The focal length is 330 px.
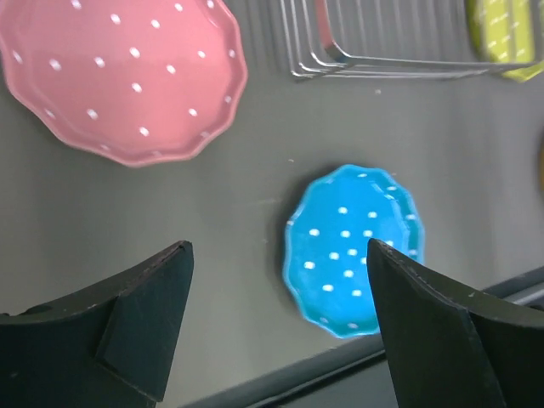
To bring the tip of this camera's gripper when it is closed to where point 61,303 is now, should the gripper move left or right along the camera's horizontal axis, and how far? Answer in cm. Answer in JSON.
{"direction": "left", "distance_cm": 5.3}

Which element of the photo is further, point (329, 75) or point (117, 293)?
point (329, 75)

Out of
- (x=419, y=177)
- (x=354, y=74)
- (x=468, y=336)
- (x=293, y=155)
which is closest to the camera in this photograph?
(x=468, y=336)

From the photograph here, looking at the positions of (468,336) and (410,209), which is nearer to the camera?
(468,336)

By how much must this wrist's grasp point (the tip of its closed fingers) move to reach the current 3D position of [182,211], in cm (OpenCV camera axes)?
(-9.2, -1.3, 17.1)

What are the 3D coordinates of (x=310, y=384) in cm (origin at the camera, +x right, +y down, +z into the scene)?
(4.0, 20.8, 38.2)

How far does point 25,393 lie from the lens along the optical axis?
58 millimetres

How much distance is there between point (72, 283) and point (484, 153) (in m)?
0.561

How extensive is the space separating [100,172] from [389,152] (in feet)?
1.087

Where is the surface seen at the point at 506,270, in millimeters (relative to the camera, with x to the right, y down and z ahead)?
(369, 106, 527)

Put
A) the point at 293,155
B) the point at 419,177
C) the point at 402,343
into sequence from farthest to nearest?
the point at 419,177 > the point at 293,155 > the point at 402,343

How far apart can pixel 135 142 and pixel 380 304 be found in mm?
250

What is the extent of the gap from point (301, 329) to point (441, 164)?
0.977 ft

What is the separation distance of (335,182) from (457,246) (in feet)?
0.790

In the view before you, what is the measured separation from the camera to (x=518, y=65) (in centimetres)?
41.4

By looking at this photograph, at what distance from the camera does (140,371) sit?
96 millimetres

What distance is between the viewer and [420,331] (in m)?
0.093

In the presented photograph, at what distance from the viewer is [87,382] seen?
2.79 inches

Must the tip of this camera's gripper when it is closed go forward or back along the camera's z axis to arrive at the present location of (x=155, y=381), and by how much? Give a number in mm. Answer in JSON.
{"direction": "back", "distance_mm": 43}

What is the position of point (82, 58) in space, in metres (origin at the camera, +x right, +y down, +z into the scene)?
(-0.163, -0.123, 0.277)

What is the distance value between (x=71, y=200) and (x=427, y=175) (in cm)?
42.0

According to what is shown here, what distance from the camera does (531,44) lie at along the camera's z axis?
541 mm

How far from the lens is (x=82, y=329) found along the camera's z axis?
6.8cm

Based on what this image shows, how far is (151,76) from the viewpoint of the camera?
299 mm

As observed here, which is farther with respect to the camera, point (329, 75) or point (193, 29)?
point (329, 75)

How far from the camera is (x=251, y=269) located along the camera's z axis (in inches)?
13.75

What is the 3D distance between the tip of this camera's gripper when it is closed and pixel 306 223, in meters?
0.214
